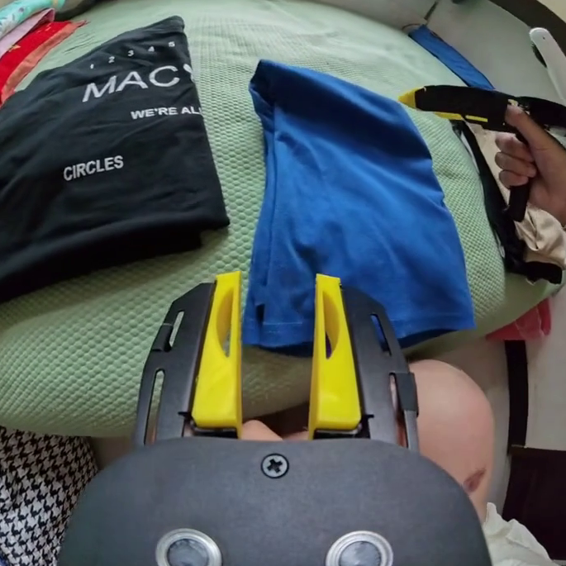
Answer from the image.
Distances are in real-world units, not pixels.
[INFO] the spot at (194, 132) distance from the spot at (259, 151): 7 cm
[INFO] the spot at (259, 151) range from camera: 22 cm
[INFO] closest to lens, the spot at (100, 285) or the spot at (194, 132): The spot at (100, 285)
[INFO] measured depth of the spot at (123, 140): 16 cm
